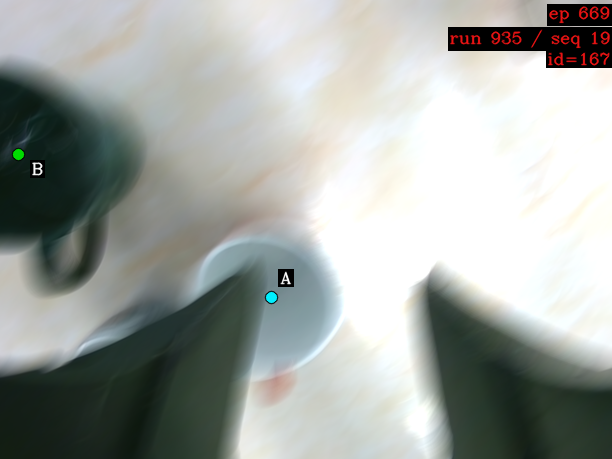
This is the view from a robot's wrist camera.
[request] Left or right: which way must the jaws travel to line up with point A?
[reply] Left
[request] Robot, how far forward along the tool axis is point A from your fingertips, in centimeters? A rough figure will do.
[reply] 8 centimeters
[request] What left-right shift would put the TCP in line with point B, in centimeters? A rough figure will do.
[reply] Left: 21 centimeters
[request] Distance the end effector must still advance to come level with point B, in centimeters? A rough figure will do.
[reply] 13 centimeters
